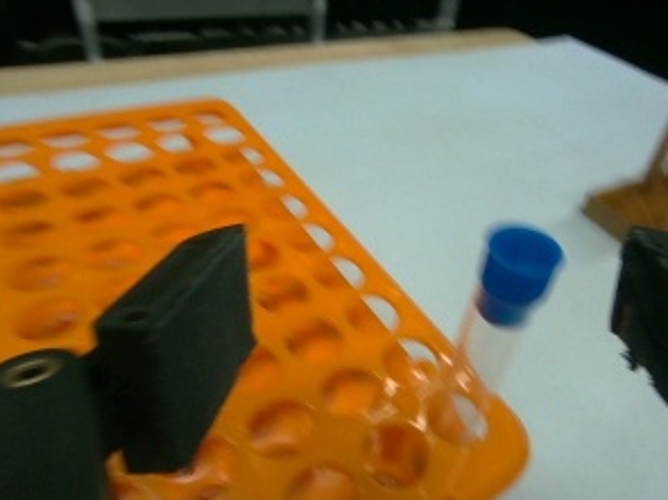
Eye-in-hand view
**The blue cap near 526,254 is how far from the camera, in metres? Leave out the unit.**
0.105

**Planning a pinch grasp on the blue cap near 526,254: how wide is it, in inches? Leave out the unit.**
0.5

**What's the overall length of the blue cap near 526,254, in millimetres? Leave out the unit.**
22

